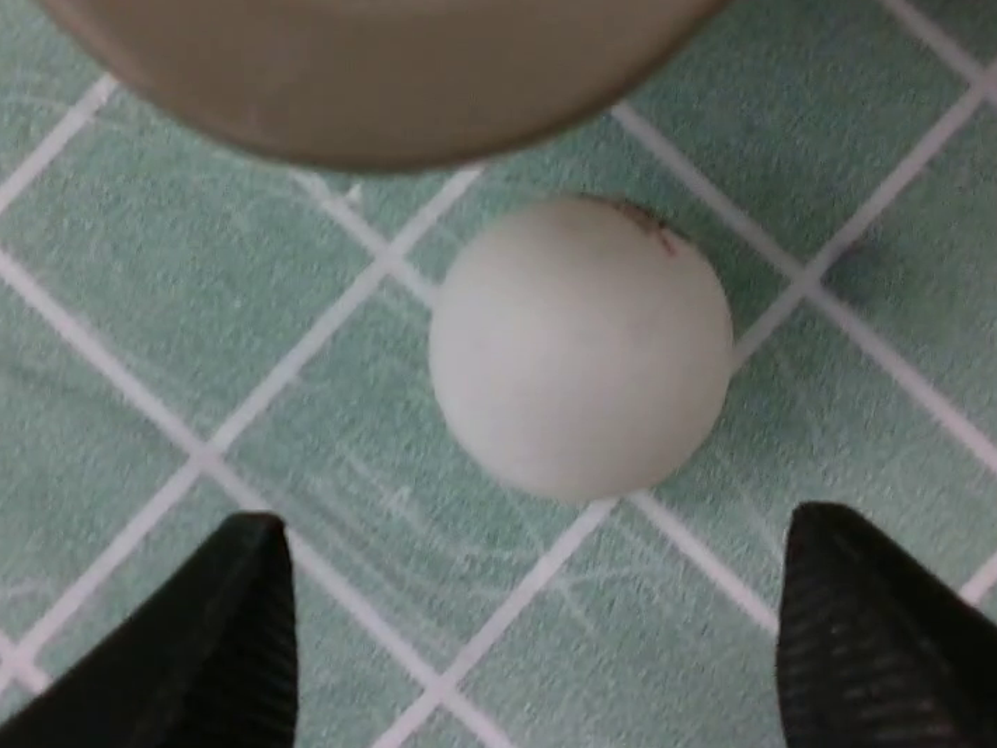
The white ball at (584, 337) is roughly 38 mm across.
